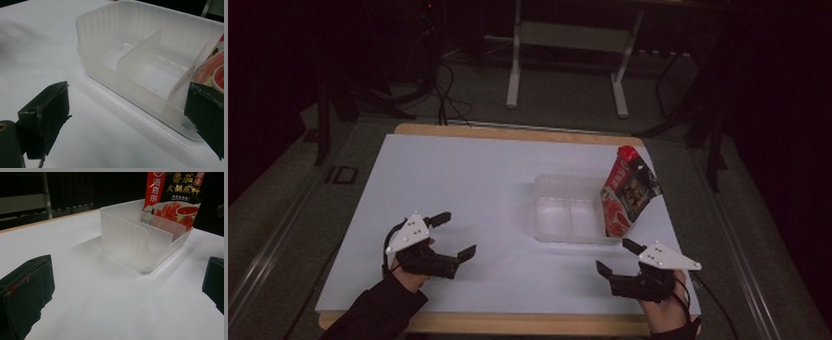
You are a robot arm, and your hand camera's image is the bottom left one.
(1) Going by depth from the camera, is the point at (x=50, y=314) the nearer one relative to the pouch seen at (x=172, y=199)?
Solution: yes
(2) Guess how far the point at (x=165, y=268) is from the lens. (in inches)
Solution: The depth is 12.4 inches.
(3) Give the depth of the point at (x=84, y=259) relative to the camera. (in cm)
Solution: The depth is 31.6 centimeters.
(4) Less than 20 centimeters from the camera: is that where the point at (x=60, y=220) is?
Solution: no
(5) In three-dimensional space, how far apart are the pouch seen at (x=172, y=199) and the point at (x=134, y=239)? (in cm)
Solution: Best guess: 19.5 centimeters.
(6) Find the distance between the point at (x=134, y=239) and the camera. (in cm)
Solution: The depth is 26.5 centimeters.
